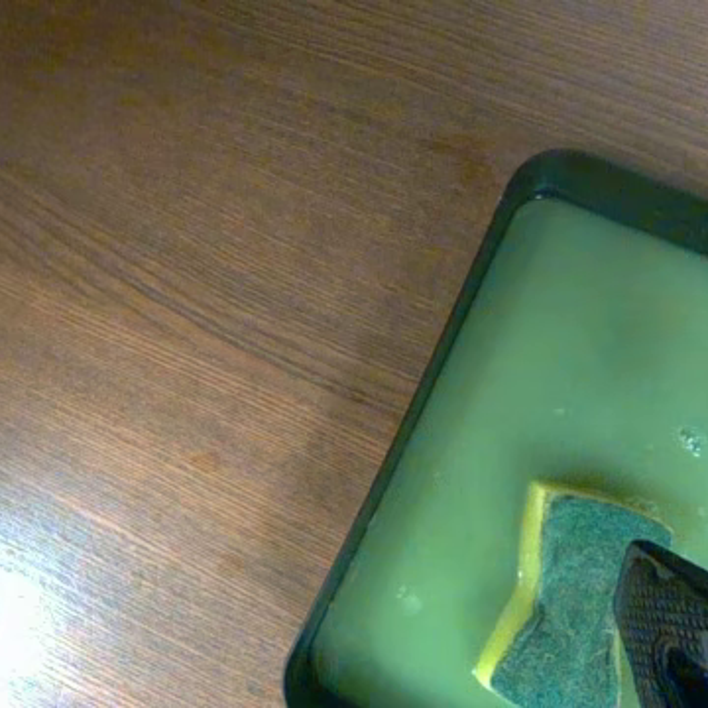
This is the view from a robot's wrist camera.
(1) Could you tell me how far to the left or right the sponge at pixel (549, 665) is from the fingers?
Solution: Right by 3.9 inches
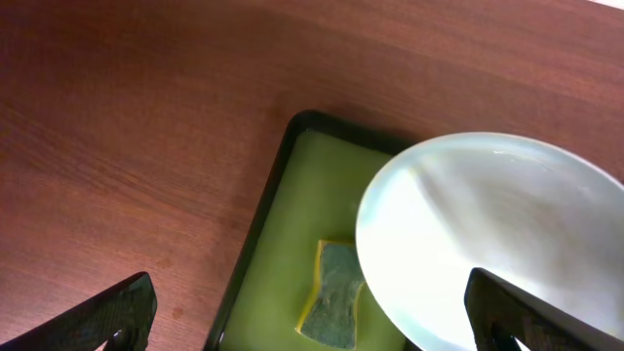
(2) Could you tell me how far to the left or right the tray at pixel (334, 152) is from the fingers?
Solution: Right by 1.0 inches
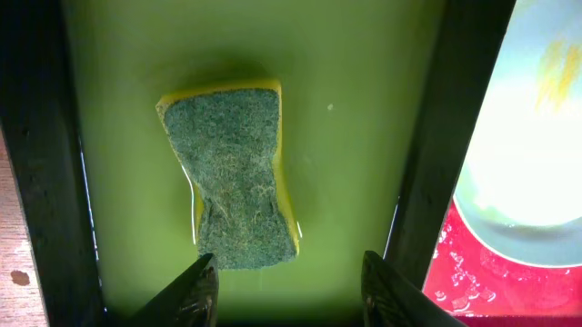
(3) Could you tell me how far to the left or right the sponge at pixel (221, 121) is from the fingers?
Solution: Left by 1.2 inches
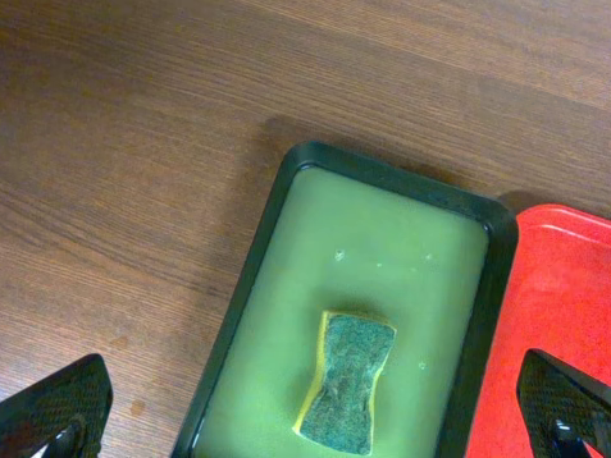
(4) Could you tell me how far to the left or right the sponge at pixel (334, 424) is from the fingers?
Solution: Right by 0.5 inches
